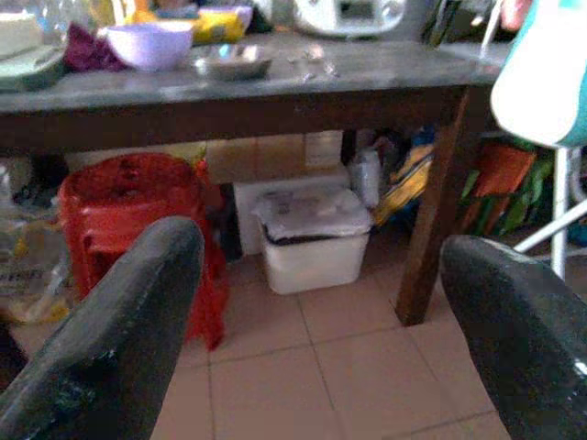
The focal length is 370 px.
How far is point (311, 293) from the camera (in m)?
1.149
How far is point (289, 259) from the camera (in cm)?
107.5
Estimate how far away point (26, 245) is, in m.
0.996
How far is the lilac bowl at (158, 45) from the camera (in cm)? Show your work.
Physical size ≈ 12.2 cm
Endpoints: (113, 50), (191, 43)
Size in the image = √((191 − 113)² + (50 − 43)²) = 78 px
Depth = focal length × physical size ÷ size in the image = 370 × 12.2 ÷ 78 = 57.9 cm
